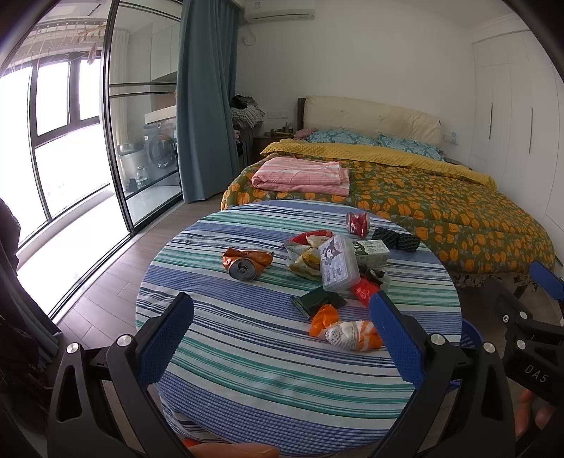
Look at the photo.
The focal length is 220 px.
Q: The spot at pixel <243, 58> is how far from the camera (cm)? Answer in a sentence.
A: In this image, the depth of the spot at pixel <243, 58> is roughly 201.9cm.
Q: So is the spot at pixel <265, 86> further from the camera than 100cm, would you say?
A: Yes.
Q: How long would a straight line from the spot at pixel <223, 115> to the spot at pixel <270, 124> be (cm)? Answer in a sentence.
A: A straight line from the spot at pixel <223, 115> to the spot at pixel <270, 124> would be 82.3cm long.
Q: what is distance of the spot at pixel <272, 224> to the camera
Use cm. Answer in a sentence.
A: The estimated depth of the spot at pixel <272, 224> from the camera is 56.9cm.
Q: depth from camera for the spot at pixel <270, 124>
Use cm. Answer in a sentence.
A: The camera sees the spot at pixel <270, 124> at a depth of 245.0cm.
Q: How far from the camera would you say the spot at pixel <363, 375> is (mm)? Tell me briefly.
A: The spot at pixel <363, 375> sits 225mm from the camera.
